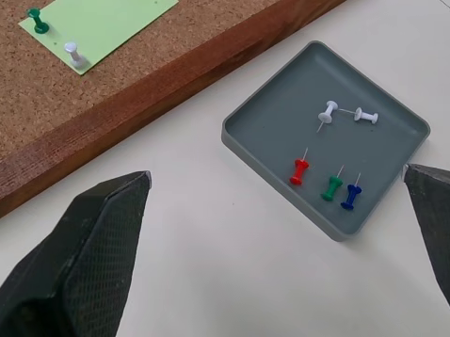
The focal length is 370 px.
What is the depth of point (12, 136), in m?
0.179
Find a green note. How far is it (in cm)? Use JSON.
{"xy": [102, 13], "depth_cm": 21.7}
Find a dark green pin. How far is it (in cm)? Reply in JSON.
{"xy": [41, 27], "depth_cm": 20.5}
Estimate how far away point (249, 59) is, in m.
0.231
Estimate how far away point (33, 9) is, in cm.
20.0
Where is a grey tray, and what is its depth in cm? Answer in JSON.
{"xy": [269, 132], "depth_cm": 21.1}
